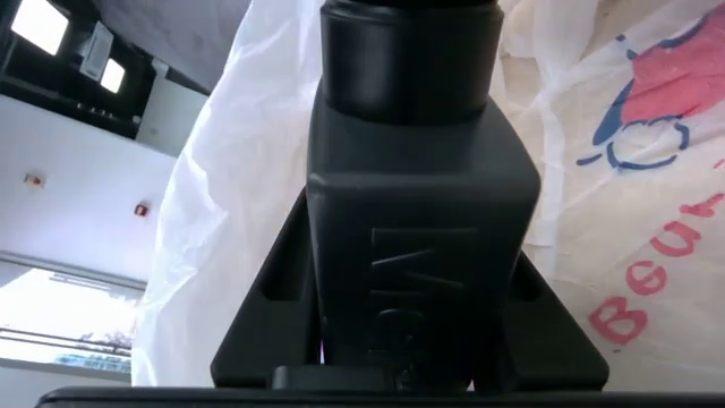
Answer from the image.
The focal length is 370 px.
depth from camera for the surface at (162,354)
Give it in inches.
5.4 in

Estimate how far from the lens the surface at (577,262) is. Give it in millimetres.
116 mm

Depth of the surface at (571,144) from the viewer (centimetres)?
12.8 cm

